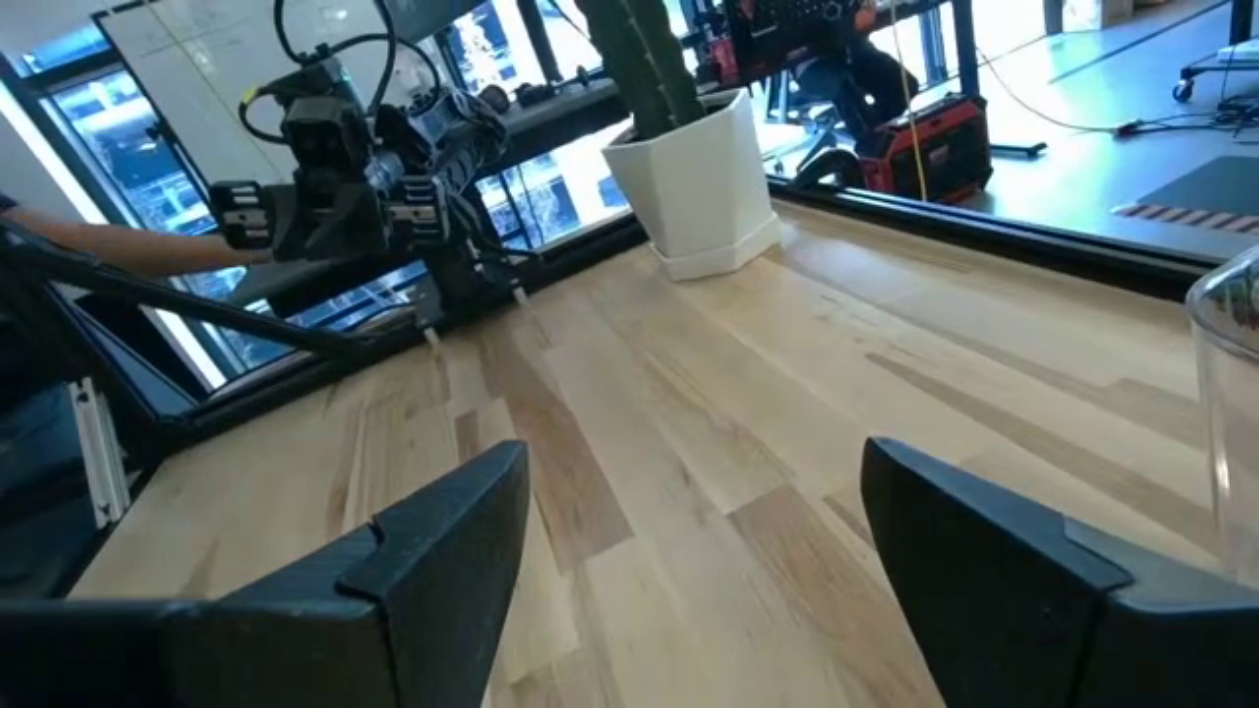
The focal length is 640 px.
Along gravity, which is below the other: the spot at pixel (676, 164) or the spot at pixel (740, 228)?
It's the spot at pixel (740, 228).
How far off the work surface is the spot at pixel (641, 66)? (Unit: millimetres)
Its height is 190 millimetres.
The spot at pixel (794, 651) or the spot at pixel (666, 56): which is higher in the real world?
It's the spot at pixel (666, 56).
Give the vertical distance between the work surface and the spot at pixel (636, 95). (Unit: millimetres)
It's 168 millimetres up.
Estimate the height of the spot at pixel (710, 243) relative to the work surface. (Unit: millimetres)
Its height is 31 millimetres.
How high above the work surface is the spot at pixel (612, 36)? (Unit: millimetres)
Its height is 220 millimetres.
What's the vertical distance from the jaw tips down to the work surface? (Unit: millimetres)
I'd estimate 159 millimetres.
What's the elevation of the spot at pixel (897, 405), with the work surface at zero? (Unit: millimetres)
It's 0 millimetres up.
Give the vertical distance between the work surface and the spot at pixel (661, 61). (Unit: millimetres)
Its height is 188 millimetres.
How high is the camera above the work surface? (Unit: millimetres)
The camera is at 226 millimetres.
